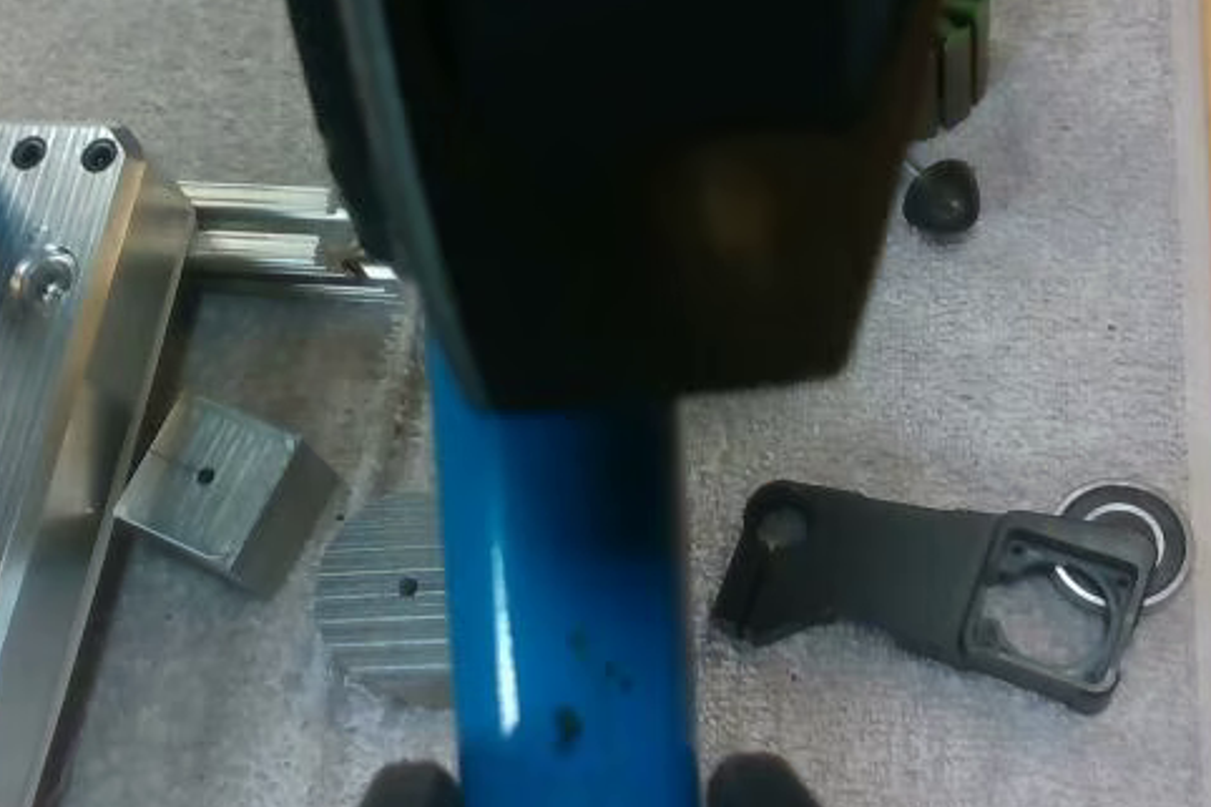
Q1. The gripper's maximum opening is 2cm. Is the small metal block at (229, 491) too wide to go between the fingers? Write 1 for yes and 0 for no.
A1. 1

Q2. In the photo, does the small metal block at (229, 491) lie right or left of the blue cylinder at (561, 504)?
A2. left

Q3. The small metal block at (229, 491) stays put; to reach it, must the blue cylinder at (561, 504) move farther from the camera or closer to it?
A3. farther

